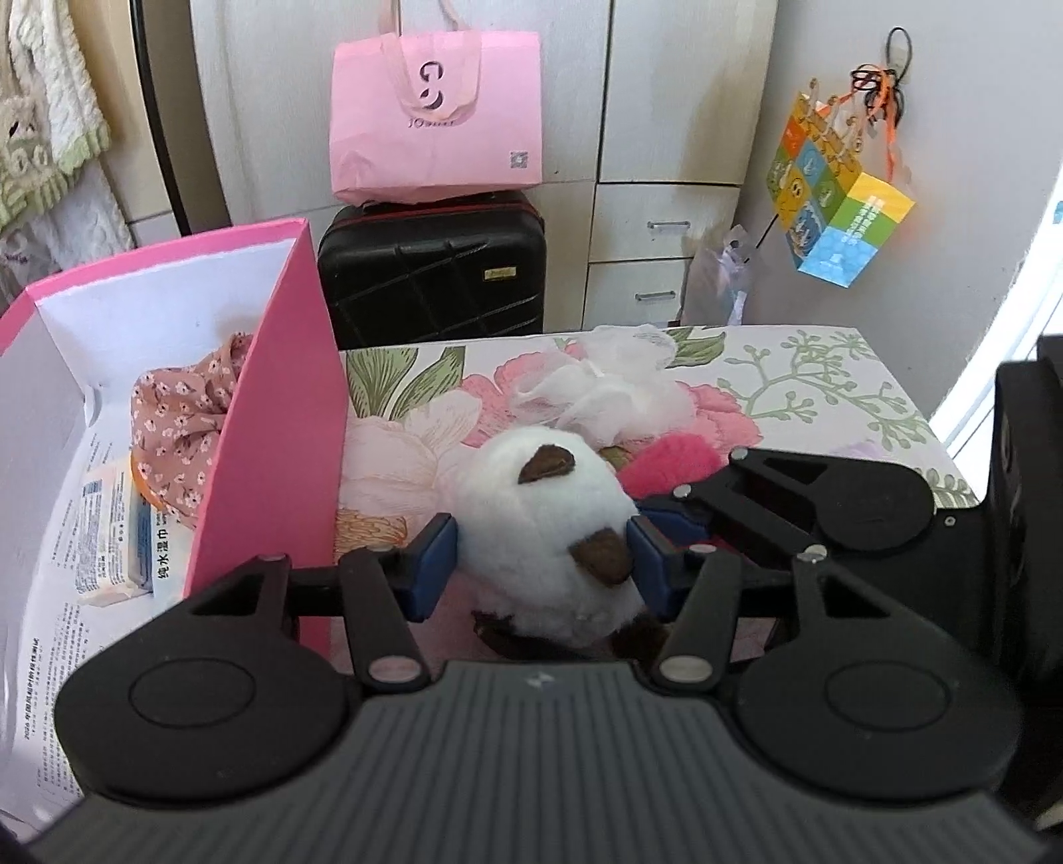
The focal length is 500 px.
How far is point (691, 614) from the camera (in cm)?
7.4
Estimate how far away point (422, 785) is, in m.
0.041
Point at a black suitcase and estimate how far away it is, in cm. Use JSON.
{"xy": [459, 268], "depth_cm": 69.7}
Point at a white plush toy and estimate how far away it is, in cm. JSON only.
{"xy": [540, 508], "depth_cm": 14.4}
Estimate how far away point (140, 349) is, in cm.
21.6
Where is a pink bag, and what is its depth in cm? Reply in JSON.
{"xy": [433, 115], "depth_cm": 61.5}
